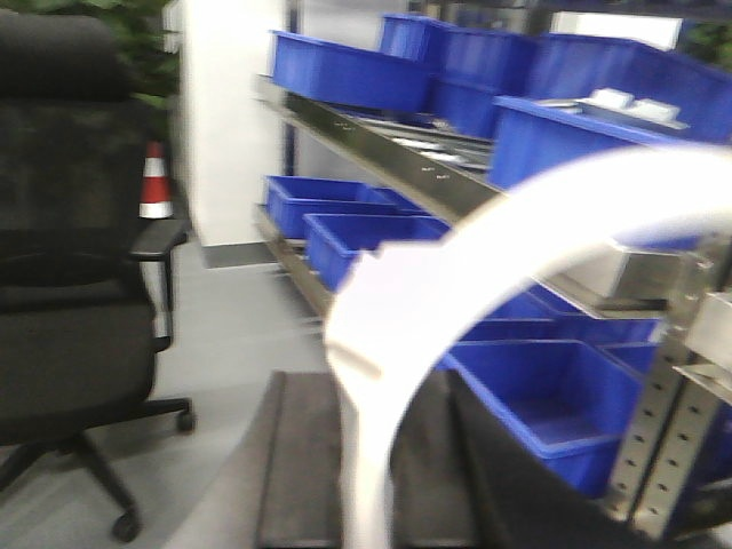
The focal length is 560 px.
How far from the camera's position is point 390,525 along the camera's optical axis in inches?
2.99

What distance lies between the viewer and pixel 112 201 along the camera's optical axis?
140.5cm

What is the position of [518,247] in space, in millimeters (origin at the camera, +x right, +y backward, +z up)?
(24, -88, 1)

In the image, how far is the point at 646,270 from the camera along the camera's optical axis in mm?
804

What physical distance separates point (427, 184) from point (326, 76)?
0.719 meters

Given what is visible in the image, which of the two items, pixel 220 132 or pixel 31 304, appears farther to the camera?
pixel 220 132

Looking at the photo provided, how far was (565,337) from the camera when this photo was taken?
1.374 m

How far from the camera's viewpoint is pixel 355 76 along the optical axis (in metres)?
1.603

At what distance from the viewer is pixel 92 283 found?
1.364 m

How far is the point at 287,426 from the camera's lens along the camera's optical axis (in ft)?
0.294

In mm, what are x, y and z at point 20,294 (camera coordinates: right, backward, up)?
(-791, -1312, -89)

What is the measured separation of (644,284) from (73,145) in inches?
46.01

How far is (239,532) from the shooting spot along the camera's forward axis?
0.070 meters

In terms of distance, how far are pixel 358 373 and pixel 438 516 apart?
2.3cm

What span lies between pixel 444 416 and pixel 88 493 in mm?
1896

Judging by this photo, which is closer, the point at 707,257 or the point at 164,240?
the point at 707,257

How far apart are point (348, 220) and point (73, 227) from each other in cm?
89.6

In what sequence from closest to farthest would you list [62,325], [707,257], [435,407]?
[435,407], [707,257], [62,325]

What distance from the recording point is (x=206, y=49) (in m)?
2.323

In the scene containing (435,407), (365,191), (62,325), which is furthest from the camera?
(365,191)

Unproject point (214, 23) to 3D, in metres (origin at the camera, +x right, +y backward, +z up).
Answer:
(-0.606, -2.305, 0.943)

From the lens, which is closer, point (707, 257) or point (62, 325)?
point (707, 257)
